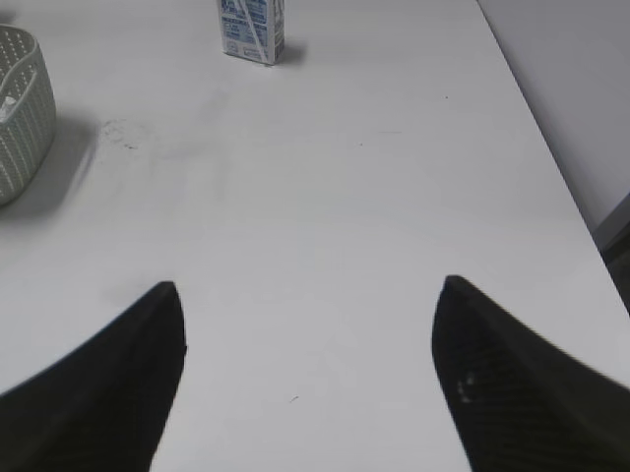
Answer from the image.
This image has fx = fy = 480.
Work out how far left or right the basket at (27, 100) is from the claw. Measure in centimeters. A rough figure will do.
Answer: 23 cm to the left
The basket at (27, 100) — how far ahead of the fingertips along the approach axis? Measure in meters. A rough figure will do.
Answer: Approx. 0.31 m
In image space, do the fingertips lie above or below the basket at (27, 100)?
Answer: Below
